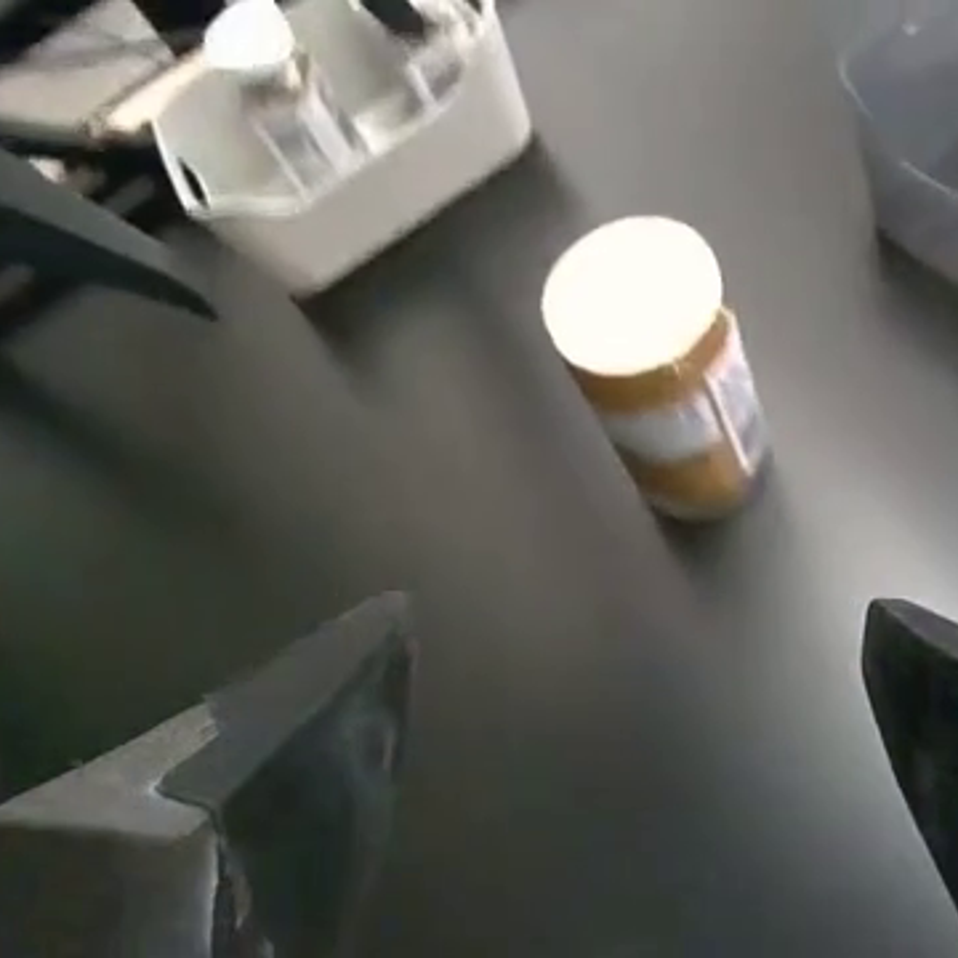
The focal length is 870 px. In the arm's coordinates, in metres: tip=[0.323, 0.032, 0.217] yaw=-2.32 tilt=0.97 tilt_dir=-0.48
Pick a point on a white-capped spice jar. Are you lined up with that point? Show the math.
White-capped spice jar: pixel (642, 328)
Going straight down, the gripper lands at: (836, 874)
Error right in the picture ≈ -0.023 m
Error up in the picture ≈ 0.140 m
Picture right, in the arm's axes = (cos(yaw), sin(yaw)) = (cos(-2.32), sin(-2.32)) = (-0.681, -0.732)
Picture up, in the arm's axes = (-sin(yaw), cos(yaw)) = (0.732, -0.681)
Move = error right × picture right + error up × picture up = -0.023 × (-0.681, -0.732) + 0.140 × (0.732, -0.681) = (0.118, -0.079) m
Goal = tip + move = (0.323, 0.032) + (0.118, -0.079) = (0.441, -0.047) m
Distance to move = √(0.118² + (-0.079)²) = 0.142 m
Lined up (within 0.02 m)? 0.142 ≥ 0.02, so no
